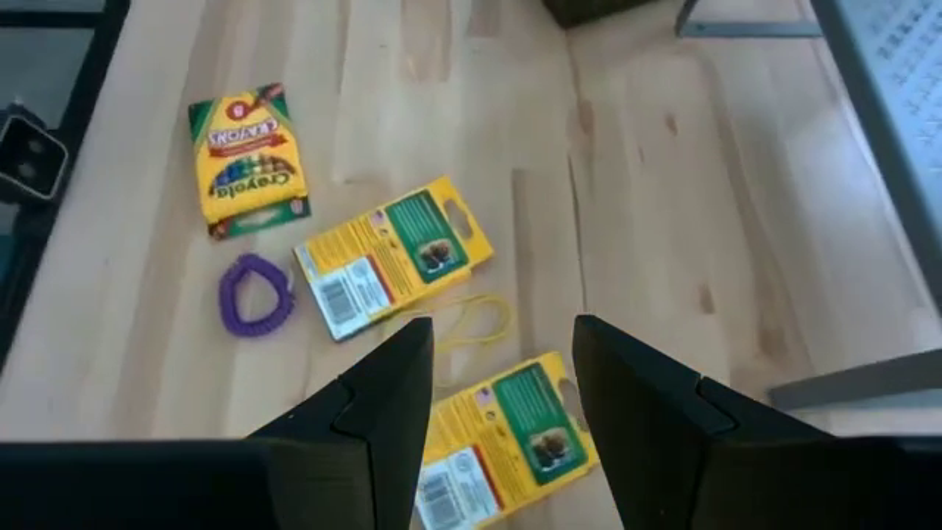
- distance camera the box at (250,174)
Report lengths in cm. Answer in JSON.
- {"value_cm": 33.3}
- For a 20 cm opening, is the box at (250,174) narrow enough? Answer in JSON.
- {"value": true}
